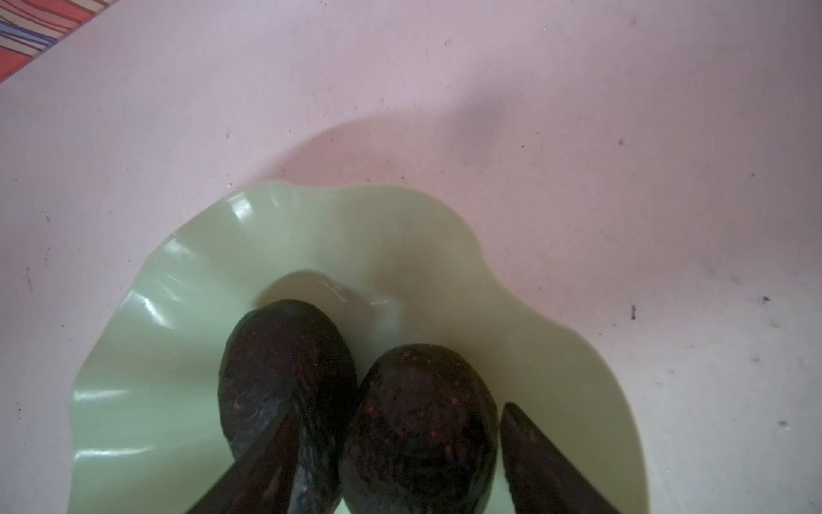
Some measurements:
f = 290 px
**How does the arm need to move the fingertips, in the gripper frame, to reach the pale green fruit bowl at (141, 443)?**
left: 120 mm, down: 50 mm, forward: 25 mm

**How does the arm need to move the fingertips, in the gripper frame, to reach the avocado at (418, 461)?**
right: 8 mm, down: 3 mm, back: 11 mm

